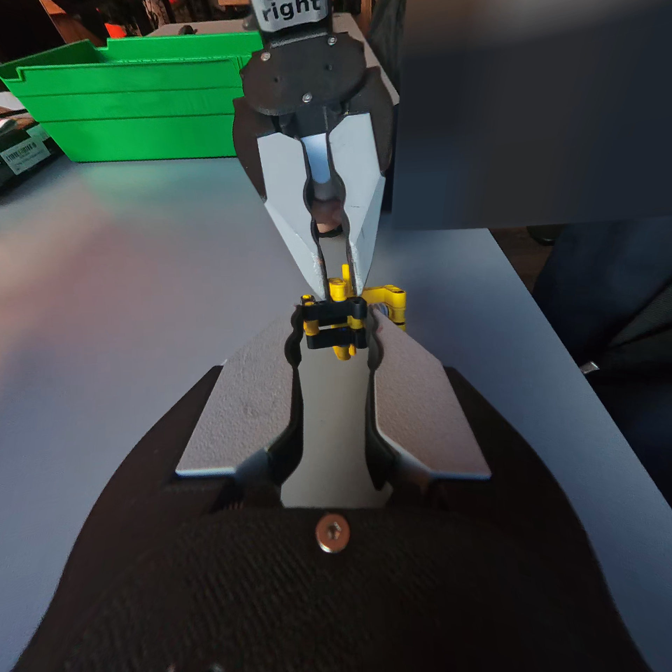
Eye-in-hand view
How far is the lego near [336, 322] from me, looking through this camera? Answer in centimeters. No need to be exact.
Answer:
15 cm.
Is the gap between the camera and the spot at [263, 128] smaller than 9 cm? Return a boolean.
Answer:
False
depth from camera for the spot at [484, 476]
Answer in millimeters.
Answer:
The depth is 62 mm.
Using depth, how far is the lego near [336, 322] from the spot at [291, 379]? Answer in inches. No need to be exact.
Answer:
About 3 in.
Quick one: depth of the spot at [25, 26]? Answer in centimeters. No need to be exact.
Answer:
Maybe 201 cm.
